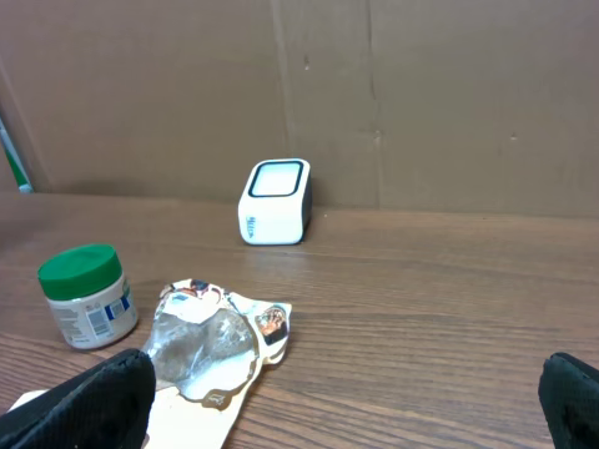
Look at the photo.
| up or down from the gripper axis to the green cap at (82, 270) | down |
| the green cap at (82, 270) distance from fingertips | 14.6 in |
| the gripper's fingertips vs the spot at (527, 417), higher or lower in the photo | higher |
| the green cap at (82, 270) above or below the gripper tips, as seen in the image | above |
